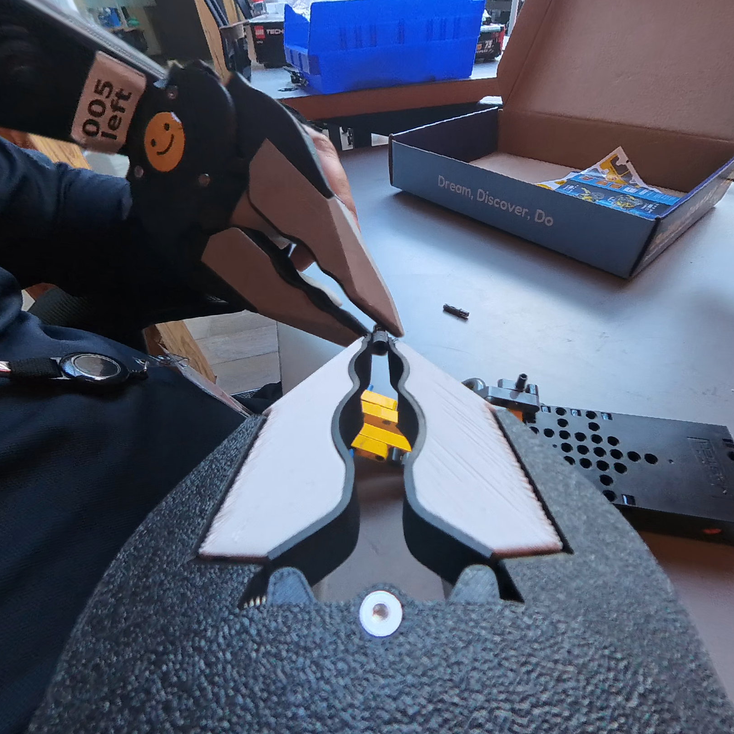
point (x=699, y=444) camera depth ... 7.1 in
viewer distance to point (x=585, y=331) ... 11.1 in
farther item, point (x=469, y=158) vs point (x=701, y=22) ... point (x=469, y=158)
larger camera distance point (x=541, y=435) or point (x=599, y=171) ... point (x=599, y=171)
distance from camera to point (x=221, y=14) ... 110.5 in
